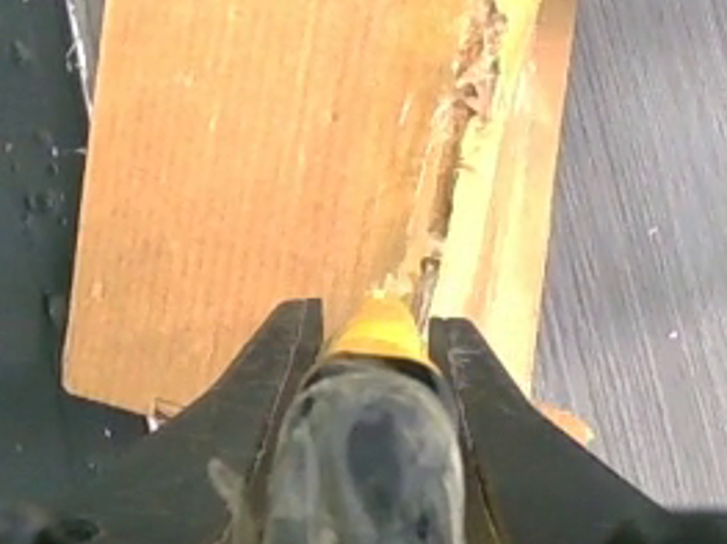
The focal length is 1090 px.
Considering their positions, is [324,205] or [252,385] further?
[324,205]

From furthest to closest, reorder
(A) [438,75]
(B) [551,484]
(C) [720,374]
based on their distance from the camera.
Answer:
(C) [720,374] → (A) [438,75] → (B) [551,484]

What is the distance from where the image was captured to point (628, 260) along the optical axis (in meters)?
0.35

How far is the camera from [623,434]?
340mm

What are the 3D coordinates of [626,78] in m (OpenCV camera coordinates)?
(0.089, -0.065, 0.360)

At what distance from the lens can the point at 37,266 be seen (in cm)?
27.1

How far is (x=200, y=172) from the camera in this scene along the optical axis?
0.22 meters

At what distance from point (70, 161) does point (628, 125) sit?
183 mm

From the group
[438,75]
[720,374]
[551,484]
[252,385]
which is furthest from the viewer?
[720,374]

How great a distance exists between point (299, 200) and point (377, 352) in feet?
0.34

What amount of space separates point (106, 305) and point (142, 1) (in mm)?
66

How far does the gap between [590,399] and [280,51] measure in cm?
17.2

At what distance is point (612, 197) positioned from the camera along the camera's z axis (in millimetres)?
350

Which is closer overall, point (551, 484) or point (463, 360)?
point (551, 484)

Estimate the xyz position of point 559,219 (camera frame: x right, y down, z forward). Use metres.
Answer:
(0.062, -0.017, 0.340)

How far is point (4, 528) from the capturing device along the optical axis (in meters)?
0.04

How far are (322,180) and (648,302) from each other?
0.18 metres

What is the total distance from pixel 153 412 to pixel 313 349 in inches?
4.42

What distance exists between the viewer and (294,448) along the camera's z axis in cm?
9.3

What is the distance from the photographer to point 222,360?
0.718 feet

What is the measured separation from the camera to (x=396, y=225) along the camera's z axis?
0.20 metres

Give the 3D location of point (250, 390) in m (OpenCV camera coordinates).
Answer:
(-0.011, 0.012, 0.111)

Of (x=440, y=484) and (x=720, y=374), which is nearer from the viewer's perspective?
(x=440, y=484)
